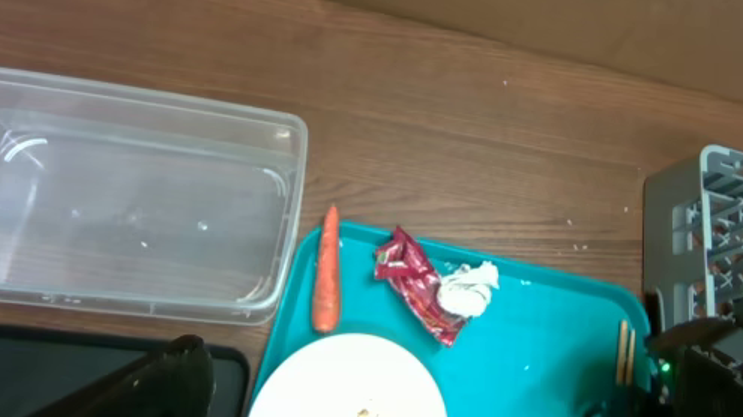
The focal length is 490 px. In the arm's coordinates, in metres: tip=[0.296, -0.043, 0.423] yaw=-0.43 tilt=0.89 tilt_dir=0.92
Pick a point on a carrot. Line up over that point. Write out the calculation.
Carrot: pixel (326, 303)
Going straight down, the gripper lands at: (329, 388)
Error right in the image ≈ -0.011 m
Error up in the image ≈ 0.077 m
Image right, in the arm's axes = (cos(yaw), sin(yaw)) = (cos(-0.43), sin(-0.43)) = (0.909, -0.417)
Image up, in the arm's axes = (-sin(yaw), cos(yaw)) = (0.417, 0.909)
Move = error right * image right + error up * image up = -0.011 * (0.909, -0.417) + 0.077 * (0.417, 0.909) = (0.022, 0.075) m
Target = tip + move = (0.296, -0.043) + (0.022, 0.075) = (0.318, 0.032) m
Length of the move = sqrt(0.022^2 + 0.075^2) = 0.078 m
Lined up already (within 0.02 m)? 0.078 >= 0.02, so no
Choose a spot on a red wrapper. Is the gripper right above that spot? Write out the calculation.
Red wrapper: pixel (406, 269)
Going straight down, the gripper lands at: (329, 388)
Error right in the image ≈ 0.066 m
Error up in the image ≈ 0.117 m
Image right, in the arm's axes = (cos(yaw), sin(yaw)) = (cos(-0.43), sin(-0.43)) = (0.909, -0.417)
Image up, in the arm's axes = (-sin(yaw), cos(yaw)) = (0.417, 0.909)
Move = error right * image right + error up * image up = 0.066 * (0.909, -0.417) + 0.117 * (0.417, 0.909) = (0.109, 0.079) m
Target = tip + move = (0.296, -0.043) + (0.109, 0.079) = (0.405, 0.036) m
Length of the move = sqrt(0.109^2 + 0.079^2) = 0.135 m
Lined up (within 0.02 m)? 0.135 >= 0.02, so no
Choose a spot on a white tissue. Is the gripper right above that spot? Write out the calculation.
White tissue: pixel (469, 284)
Going straight down, the gripper lands at: (329, 388)
Error right in the image ≈ 0.134 m
Error up in the image ≈ 0.106 m
Image right, in the arm's axes = (cos(yaw), sin(yaw)) = (cos(-0.43), sin(-0.43)) = (0.909, -0.417)
Image up, in the arm's axes = (-sin(yaw), cos(yaw)) = (0.417, 0.909)
Move = error right * image right + error up * image up = 0.134 * (0.909, -0.417) + 0.106 * (0.417, 0.909) = (0.166, 0.040) m
Target = tip + move = (0.296, -0.043) + (0.166, 0.040) = (0.462, -0.003) m
Length of the move = sqrt(0.166^2 + 0.040^2) = 0.171 m
Lined up (within 0.02 m)? 0.171 >= 0.02, so no
